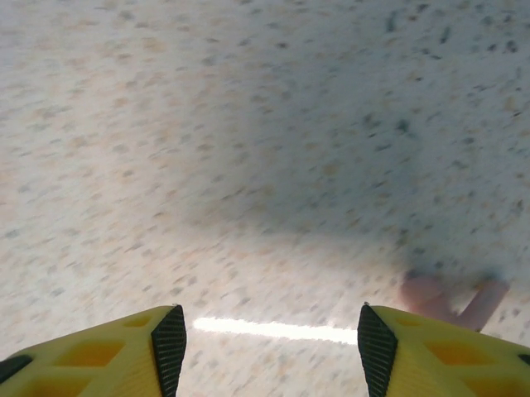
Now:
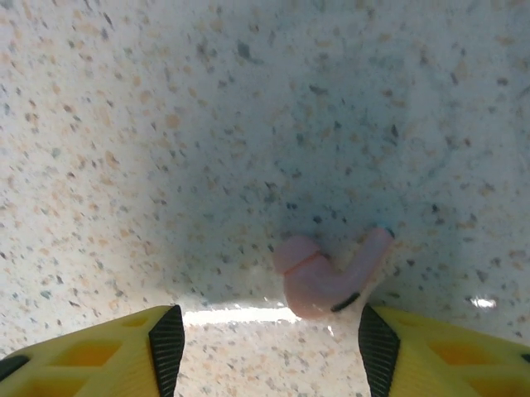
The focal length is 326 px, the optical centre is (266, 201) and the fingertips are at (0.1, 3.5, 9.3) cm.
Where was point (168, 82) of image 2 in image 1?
[334, 139]
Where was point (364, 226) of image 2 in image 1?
[479, 275]
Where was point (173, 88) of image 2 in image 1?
[337, 144]
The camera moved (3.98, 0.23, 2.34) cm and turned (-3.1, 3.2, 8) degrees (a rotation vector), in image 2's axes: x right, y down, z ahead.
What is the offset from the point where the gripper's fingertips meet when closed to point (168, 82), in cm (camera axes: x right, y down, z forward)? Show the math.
In image 1: (334, 139)
Lens distortion: small
With the camera's turn undone = (334, 139) rotated by (3.1, -3.2, -8) degrees = (305, 114)
Shift in x = 305 - 168 = 137 px
Pixels from centre = 305 - 266 = 39 px
Depth = (focal length * move right - pixels from centre * move ahead) / shift = (326 * 3.98 - 39 * 2.34) / 137 = (1297.48 - 91.26) / 137 = 1206.22 / 137 = 8.8 cm
Right of the camera = (x - centre x) * depth / focal length = (168 - 266) * 8.8 / 326 = -2.6 cm
Down from the camera = (y - centre y) * depth / focal length = (82 - 201) * 8.8 / 326 = -3.2 cm
From the fingertips = (right, down, depth) - fingertips = (-2.6, -3.2, 8.8) - (0.1, 3.5, 9.3) = (-2.7, -6.7, -0.5) cm
If I closed now, would that point be between the fingertips? no
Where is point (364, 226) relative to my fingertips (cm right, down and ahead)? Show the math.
In image 1: (479, 275)
Lens distortion: small
With the camera's turn undone = (479, 275) rotated by (3.1, -3.2, -8) degrees = (459, 227)
Shift in x = 459 - 364 = 95 px
Pixels from centre = 459 - 266 = 193 px
Depth = (focal length * move right - pixels from centre * move ahead) / shift = (326 * 3.98 - 193 * 2.34) / 95 = (1297.48 - 451.62) / 95 = 845.86 / 95 = 8.9 cm
Right of the camera = (x - centre x) * depth / focal length = (364 - 266) * 8.9 / 326 = 2.7 cm
Down from the camera = (y - centre y) * depth / focal length = (226 - 201) * 8.9 / 326 = 0.7 cm
From the fingertips = (right, down, depth) - fingertips = (2.7, 0.7, 8.9) - (0.1, 3.5, 9.3) = (2.6, -2.8, -0.4) cm
If I closed now, would that point be between the fingertips? no
